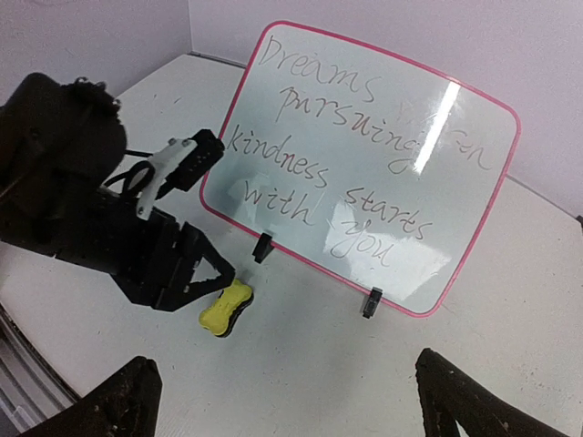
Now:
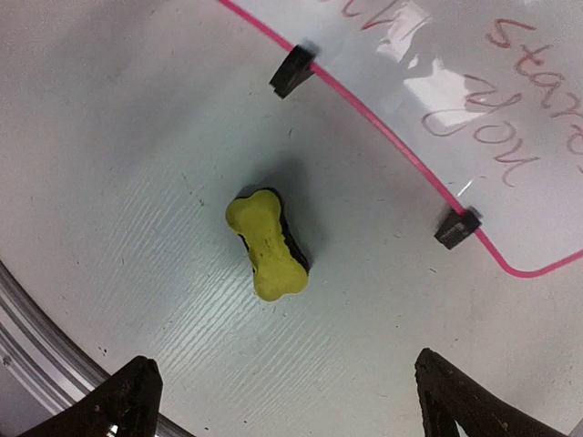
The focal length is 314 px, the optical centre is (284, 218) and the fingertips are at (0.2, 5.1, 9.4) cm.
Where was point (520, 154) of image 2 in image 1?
[383, 247]
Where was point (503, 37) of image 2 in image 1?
[352, 198]
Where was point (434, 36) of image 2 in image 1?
[323, 210]
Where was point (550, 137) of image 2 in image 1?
[394, 231]
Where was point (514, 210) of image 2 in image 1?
[396, 278]
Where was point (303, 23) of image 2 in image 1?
[264, 222]
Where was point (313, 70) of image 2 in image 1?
[273, 245]
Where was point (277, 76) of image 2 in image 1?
[255, 251]
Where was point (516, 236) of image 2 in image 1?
[406, 292]
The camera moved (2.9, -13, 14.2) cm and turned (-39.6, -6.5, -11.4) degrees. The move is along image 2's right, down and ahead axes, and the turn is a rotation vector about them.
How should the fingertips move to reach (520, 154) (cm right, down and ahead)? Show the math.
In image 1: (383, 247)
Lens distortion: too large to triangulate
Estimated depth ≈ 14.4 cm
Right of the camera ≈ 13.7 cm
Down from the camera ≈ -3.7 cm
Offset = (right, down, depth) - fingertips = (13.7, -3.7, 14.4) - (0.2, 5.1, 9.4) = (13.5, -8.8, 5.0) cm
Between the fingers? no
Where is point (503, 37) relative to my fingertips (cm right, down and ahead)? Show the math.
In image 1: (352, 198)
Lens distortion: too large to triangulate
Estimated depth ≈ 11.3 cm
Right of the camera ≈ 11.0 cm
Down from the camera ≈ -9.1 cm
Offset = (right, down, depth) - fingertips = (11.0, -9.1, 11.3) - (0.2, 5.1, 9.4) = (10.8, -14.2, 1.9) cm
Between the fingers? no
